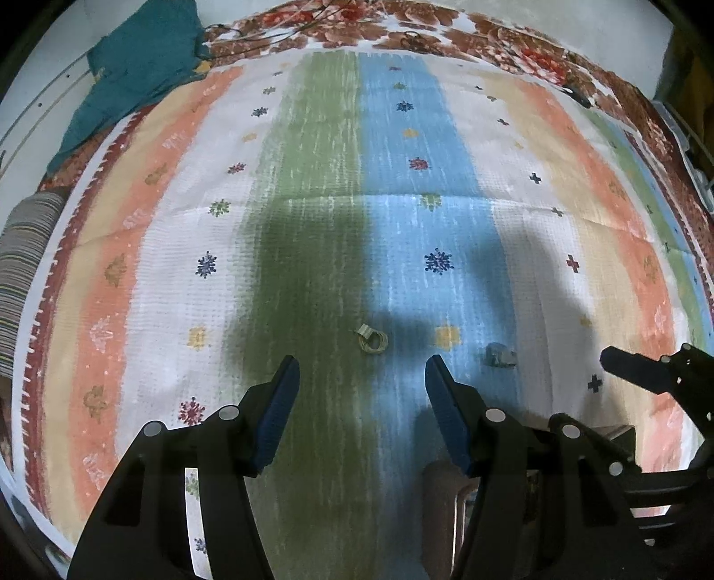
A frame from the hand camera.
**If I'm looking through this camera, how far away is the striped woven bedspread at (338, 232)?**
Around 21.5 centimeters.

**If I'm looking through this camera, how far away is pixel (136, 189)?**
Around 23.9 centimeters.

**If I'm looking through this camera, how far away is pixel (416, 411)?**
Around 16.8 centimeters.

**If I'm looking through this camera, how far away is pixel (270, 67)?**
Around 34.2 centimeters.

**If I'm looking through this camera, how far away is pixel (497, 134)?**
Around 27.6 centimeters.

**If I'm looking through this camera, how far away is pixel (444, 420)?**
Around 9.1 centimeters.

